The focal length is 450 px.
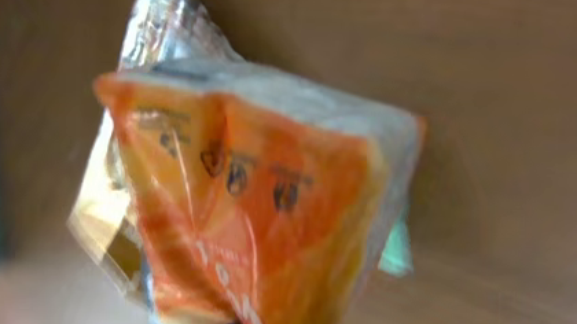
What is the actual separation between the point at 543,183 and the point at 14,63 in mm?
504

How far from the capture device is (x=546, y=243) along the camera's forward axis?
0.749 ft

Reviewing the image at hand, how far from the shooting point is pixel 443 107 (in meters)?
0.25

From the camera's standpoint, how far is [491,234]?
0.24 meters

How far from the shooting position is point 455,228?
25.2 cm

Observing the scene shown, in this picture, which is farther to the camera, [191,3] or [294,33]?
[191,3]

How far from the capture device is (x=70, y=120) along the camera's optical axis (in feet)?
1.42

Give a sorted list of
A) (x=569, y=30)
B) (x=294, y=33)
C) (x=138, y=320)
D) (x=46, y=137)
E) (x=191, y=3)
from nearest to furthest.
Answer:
1. (x=569, y=30)
2. (x=294, y=33)
3. (x=191, y=3)
4. (x=138, y=320)
5. (x=46, y=137)

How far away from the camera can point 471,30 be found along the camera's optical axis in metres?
0.23

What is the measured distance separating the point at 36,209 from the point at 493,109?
47.6cm

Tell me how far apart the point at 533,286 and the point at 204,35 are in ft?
0.83

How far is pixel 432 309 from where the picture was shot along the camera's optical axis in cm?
26.5

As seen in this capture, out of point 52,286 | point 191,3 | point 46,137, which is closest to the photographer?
point 191,3

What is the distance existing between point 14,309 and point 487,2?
0.63 meters

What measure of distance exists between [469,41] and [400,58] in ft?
0.12

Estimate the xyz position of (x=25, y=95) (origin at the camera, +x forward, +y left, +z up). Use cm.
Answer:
(47.2, 28.2, 7.1)

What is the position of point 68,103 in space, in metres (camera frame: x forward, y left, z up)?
(0.432, 0.216, 0.057)

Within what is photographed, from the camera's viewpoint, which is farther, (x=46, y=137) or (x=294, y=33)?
(x=46, y=137)

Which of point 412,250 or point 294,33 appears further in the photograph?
point 294,33

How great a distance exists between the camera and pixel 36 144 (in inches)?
18.64

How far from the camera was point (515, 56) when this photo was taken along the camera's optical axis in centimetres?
22.6

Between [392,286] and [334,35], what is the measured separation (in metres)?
0.16

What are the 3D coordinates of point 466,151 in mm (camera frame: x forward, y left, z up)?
(243, -96, 5)
